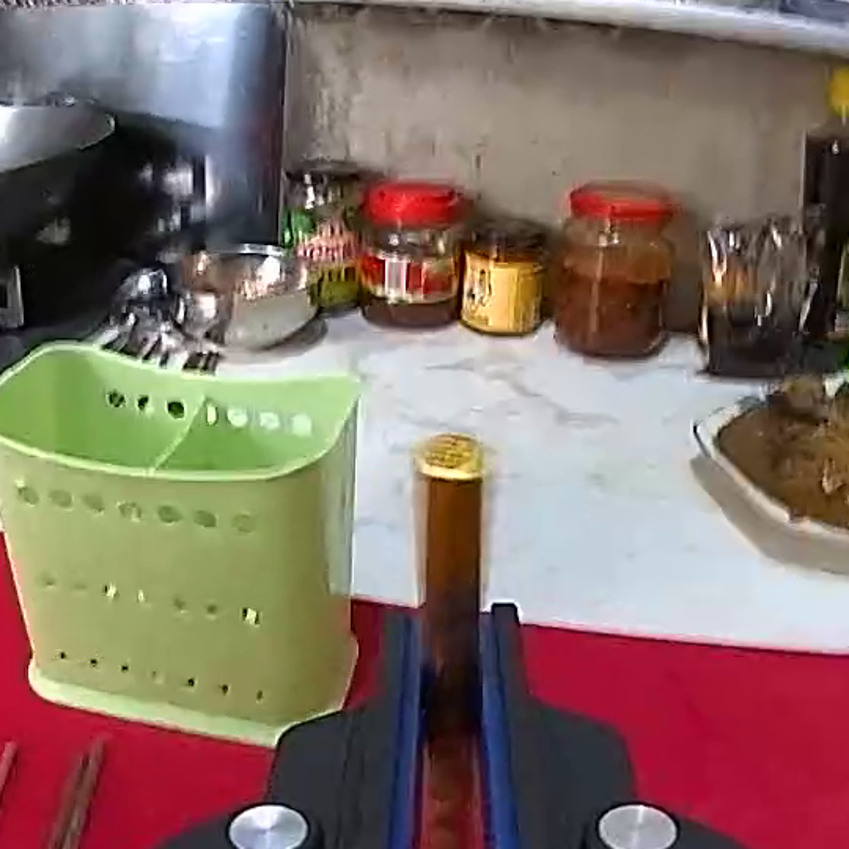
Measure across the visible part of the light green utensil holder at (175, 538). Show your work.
True size ≈ 15.4 cm
Edge pixels: (162, 726), (168, 368)
Size in the image = √((168 − 162)² + (726 − 368)²) = 358 px
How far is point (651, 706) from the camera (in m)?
0.41
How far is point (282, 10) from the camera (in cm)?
78.4
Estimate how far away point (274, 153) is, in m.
0.84
